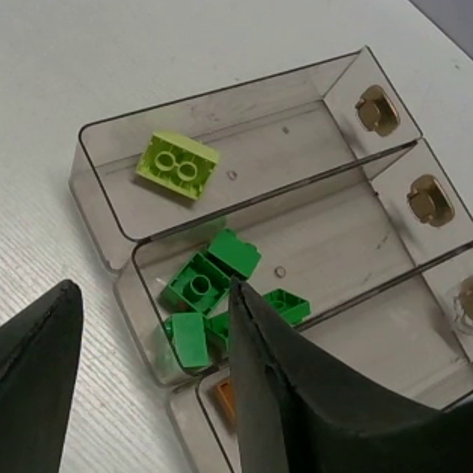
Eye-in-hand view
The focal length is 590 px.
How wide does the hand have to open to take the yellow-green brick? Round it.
About 5 centimetres.

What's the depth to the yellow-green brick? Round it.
About 39 centimetres.

